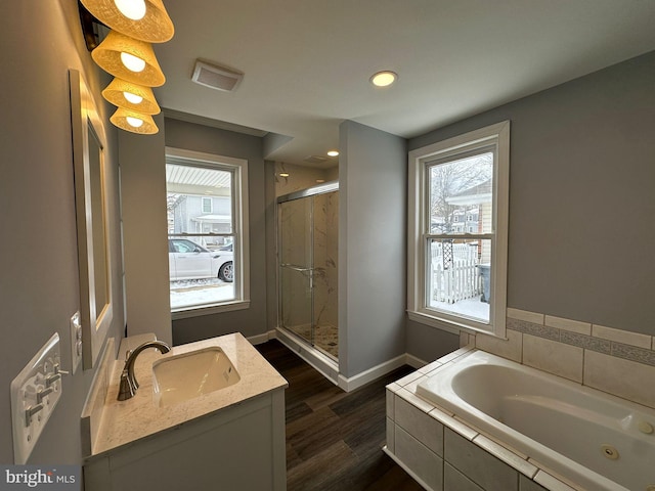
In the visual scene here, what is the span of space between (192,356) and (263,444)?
663mm

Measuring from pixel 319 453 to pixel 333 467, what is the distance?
0.13 m

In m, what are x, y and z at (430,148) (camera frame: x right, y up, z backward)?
(0.99, 0.93, -2.50)

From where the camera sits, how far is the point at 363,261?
2375 millimetres

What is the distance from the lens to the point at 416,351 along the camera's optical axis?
2.71m

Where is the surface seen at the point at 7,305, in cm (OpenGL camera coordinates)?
(-48, -9, -39)

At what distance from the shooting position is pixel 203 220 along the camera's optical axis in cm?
299

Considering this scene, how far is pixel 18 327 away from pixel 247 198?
2.91m

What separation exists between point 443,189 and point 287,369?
245 cm

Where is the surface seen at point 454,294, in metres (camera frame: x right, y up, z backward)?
(1.24, -0.47, -2.51)

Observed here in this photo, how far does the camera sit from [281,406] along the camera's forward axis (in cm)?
120

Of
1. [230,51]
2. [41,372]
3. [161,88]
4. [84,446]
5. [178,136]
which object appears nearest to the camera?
[41,372]

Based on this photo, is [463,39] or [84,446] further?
[463,39]

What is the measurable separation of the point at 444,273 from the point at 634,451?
60.1 inches

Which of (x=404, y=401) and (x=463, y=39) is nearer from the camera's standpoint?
(x=463, y=39)

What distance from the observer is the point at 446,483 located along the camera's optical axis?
4.61ft

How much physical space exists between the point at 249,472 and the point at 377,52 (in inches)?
84.6

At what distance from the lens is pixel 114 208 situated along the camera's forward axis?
4.97 feet

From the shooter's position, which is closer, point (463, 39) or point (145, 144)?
point (463, 39)

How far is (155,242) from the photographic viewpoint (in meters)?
2.00

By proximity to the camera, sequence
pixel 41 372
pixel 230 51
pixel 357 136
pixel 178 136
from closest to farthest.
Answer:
pixel 41 372
pixel 230 51
pixel 357 136
pixel 178 136

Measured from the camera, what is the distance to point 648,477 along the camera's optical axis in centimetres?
128

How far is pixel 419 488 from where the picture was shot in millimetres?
1496
